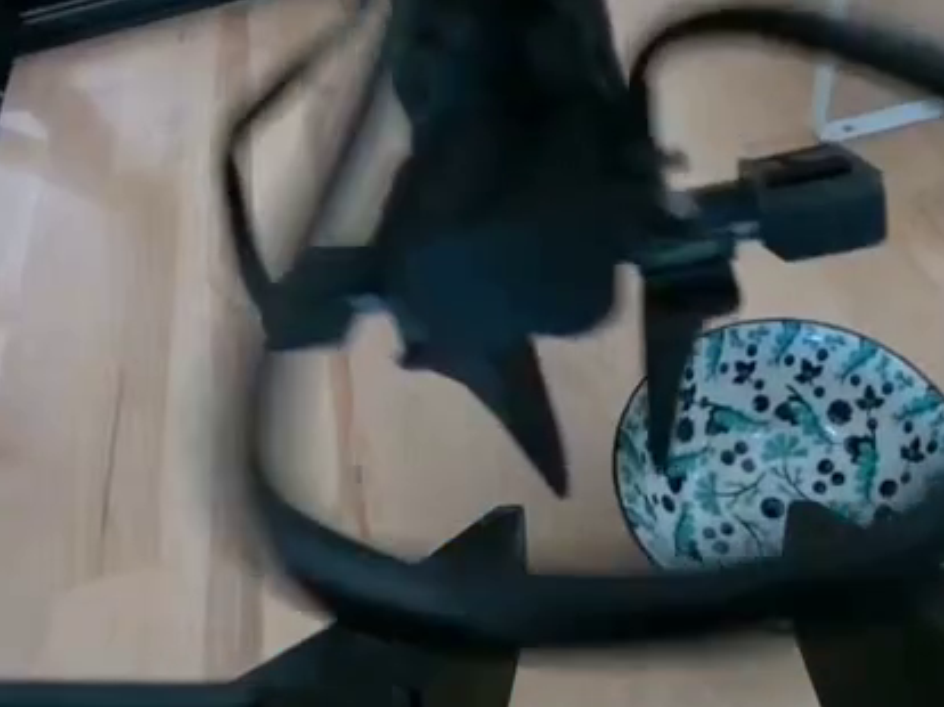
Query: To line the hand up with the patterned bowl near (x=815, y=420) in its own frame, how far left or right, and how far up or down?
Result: Right by 8.4 cm; down by 5.4 cm.
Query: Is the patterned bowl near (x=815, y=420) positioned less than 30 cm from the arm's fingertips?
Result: Yep.
